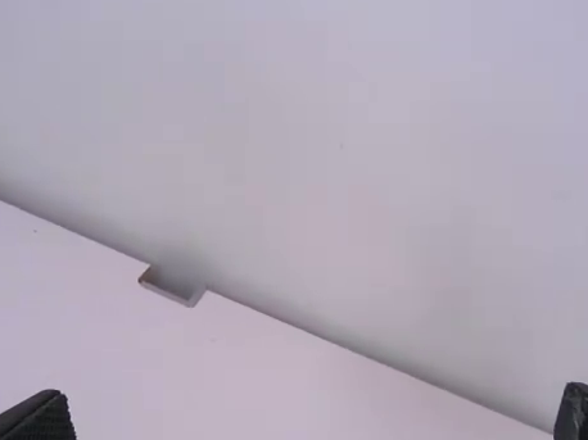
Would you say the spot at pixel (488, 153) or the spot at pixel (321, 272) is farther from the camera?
The spot at pixel (321, 272)
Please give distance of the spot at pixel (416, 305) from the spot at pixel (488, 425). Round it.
14cm
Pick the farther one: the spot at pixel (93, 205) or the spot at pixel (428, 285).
The spot at pixel (93, 205)
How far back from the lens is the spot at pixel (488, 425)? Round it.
48cm
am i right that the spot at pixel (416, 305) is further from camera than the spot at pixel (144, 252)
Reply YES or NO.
NO
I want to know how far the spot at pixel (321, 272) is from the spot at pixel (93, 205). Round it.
26cm
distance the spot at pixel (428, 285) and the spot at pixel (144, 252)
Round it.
31cm
